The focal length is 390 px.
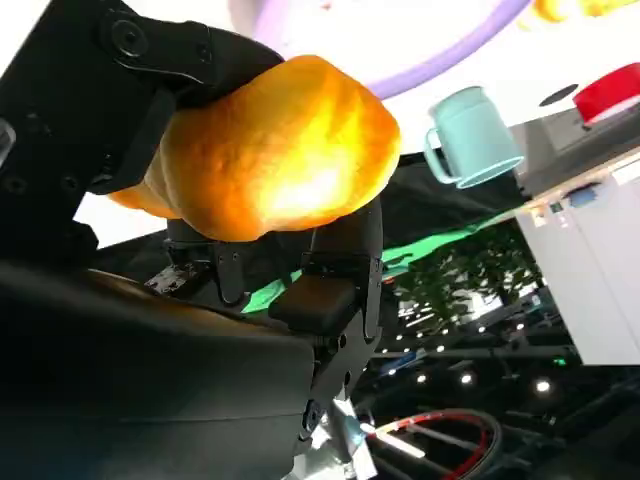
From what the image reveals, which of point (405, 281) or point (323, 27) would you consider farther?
point (405, 281)

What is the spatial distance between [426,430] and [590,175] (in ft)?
15.52

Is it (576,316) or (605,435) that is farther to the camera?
(605,435)

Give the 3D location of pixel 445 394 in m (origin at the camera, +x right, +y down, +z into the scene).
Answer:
(1.710, 2.066, 5.338)

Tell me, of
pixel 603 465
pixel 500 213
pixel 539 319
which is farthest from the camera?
pixel 539 319

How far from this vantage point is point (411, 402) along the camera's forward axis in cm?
552.9

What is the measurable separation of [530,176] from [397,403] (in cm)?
441.8

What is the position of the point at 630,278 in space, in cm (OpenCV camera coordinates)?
(162.8, 18.2, 203.6)

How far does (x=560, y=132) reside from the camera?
6.422 feet

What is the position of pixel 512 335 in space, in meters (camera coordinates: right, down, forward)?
(2.459, 1.176, 4.991)

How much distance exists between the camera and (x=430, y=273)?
408.6 centimetres

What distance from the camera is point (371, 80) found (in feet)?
1.01

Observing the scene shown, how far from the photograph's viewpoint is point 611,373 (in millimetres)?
4029

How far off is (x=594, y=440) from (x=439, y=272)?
1900 mm

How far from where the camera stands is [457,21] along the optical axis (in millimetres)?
277

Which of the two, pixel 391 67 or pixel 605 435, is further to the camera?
pixel 605 435

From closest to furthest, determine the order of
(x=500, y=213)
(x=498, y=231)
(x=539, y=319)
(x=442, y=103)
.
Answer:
(x=442, y=103), (x=500, y=213), (x=498, y=231), (x=539, y=319)

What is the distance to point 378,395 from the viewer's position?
18.808 feet

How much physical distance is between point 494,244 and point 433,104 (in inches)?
150.93

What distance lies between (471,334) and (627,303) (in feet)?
10.68

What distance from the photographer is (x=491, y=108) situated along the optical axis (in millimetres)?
427

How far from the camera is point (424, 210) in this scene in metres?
0.94

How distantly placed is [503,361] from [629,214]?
3651 mm
